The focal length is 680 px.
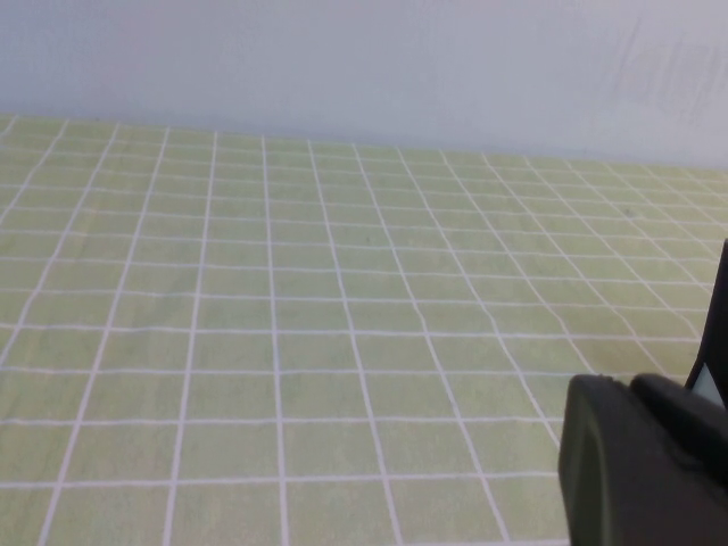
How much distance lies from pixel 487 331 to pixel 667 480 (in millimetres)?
397

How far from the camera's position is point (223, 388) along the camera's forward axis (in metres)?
0.39

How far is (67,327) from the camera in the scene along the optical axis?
0.42 meters

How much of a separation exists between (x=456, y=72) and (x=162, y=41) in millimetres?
316

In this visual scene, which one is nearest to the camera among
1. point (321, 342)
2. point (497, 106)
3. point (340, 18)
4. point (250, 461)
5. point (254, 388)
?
point (250, 461)

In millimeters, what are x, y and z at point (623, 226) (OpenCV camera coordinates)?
(254, -53, 665)

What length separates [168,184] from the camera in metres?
0.61

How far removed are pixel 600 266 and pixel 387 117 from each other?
31.8 cm

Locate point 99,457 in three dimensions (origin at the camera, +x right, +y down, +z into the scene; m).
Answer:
(-0.126, 0.085, 0.334)

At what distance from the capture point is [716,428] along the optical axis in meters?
0.09

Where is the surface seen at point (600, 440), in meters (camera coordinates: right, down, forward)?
(0.030, 0.020, 0.086)

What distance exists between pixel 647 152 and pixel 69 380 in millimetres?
745

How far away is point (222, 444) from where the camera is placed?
351 mm

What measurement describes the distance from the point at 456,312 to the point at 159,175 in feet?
1.02

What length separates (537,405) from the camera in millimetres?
405

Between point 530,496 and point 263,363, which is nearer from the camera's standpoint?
point 530,496

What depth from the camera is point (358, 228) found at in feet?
1.93

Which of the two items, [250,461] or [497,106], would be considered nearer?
[250,461]

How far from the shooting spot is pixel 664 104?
0.84m

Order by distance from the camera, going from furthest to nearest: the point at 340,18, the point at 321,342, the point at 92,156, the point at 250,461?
the point at 340,18, the point at 92,156, the point at 321,342, the point at 250,461

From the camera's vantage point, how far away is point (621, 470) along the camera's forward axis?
7.9cm

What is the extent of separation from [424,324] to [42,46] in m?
0.49

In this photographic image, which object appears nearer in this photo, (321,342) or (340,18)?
(321,342)
